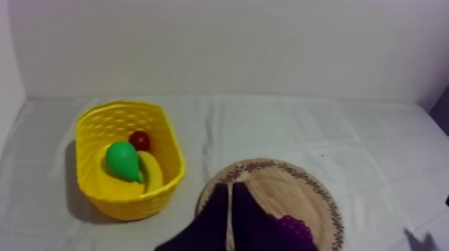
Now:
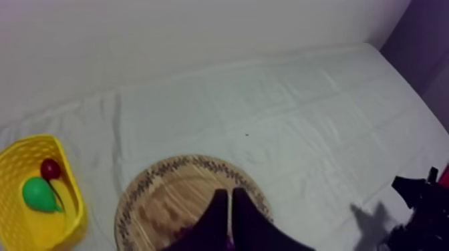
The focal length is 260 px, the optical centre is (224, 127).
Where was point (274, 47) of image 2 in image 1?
[347, 93]
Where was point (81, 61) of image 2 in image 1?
[192, 58]
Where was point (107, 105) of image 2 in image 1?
[200, 107]
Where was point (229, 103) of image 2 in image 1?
[309, 129]
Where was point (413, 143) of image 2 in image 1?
out of view
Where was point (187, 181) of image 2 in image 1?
[270, 183]
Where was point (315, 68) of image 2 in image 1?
[378, 118]
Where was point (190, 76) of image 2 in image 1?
[276, 101]
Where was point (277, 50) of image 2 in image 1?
[349, 97]
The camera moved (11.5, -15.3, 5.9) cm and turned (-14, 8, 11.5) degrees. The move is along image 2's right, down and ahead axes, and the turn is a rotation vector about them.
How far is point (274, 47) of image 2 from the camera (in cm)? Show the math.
In image 1: (347, 93)
Lens distortion: too large to triangulate
Depth by eye ~ 79.3 cm
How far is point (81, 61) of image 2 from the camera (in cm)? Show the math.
In image 1: (192, 58)
Lens distortion: too large to triangulate
Depth by eye ~ 53.3 cm
